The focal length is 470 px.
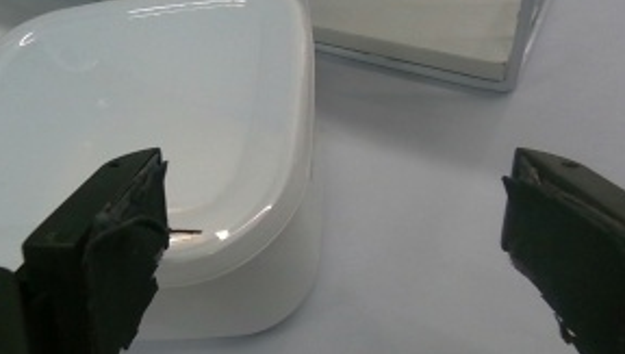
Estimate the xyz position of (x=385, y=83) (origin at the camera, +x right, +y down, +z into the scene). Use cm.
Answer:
(3.3, -4.3, 21.6)

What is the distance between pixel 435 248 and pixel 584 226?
0.10 metres

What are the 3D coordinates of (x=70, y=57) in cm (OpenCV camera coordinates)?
(-9.3, -4.6, 17.4)

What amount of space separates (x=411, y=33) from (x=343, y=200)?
84 mm

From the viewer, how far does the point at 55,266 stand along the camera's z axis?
6.4 centimetres

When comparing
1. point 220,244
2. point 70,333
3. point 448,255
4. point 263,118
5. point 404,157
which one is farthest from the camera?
point 404,157

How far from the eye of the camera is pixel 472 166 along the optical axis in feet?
0.60

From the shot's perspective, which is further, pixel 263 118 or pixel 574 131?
pixel 574 131

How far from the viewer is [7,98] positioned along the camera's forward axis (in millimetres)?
163

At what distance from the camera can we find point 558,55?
21.1 centimetres

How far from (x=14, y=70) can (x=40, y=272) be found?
13.6 centimetres

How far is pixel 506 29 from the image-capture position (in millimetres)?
202

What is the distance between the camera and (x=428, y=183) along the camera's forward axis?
183 mm

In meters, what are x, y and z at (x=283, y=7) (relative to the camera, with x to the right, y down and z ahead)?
(-0.010, -0.059, 0.160)

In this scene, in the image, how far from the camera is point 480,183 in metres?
0.18

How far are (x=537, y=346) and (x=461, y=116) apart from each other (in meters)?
0.09

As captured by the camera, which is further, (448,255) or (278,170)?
(448,255)

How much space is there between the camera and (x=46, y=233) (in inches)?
2.59

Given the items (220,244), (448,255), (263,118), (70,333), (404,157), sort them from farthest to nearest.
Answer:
(404,157), (448,255), (263,118), (220,244), (70,333)

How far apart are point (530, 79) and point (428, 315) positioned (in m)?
0.12

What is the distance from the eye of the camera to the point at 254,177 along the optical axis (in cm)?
11.8

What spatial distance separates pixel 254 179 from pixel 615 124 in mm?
148

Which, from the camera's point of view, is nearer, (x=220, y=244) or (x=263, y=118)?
(x=220, y=244)
